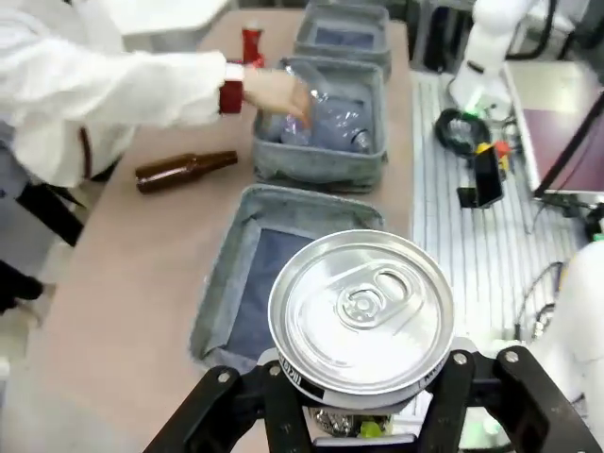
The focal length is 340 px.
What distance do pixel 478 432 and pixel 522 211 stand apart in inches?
21.09

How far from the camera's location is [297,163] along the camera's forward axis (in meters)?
0.542

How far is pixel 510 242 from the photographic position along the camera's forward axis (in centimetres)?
69.4

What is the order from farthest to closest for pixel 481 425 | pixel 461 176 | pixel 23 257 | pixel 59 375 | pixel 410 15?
1. pixel 410 15
2. pixel 23 257
3. pixel 461 176
4. pixel 481 425
5. pixel 59 375

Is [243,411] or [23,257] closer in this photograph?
[243,411]

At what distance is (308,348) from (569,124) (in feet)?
3.518

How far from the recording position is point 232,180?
615mm

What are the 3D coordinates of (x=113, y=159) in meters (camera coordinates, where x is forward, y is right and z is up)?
(0.751, -0.471, 0.181)

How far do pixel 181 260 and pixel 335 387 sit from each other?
1.613 ft

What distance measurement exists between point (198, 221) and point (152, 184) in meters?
0.114

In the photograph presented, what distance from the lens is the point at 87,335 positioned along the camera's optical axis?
1.551 ft

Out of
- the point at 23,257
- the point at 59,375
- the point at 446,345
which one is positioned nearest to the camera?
the point at 446,345

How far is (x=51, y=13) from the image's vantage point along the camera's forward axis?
0.427m

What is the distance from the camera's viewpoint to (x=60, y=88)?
1.234 feet

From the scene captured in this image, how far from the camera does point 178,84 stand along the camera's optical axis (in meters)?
0.436

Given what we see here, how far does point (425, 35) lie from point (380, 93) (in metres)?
1.492

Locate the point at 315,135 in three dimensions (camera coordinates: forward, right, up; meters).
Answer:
(0.654, 0.026, 0.189)

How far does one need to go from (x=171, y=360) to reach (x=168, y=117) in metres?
0.360

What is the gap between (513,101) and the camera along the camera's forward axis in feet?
2.828

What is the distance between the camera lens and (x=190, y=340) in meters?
0.387

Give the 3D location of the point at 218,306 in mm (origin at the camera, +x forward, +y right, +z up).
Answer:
(482, -123, -109)

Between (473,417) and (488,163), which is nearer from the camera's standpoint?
(473,417)

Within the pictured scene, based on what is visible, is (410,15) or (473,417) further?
(410,15)
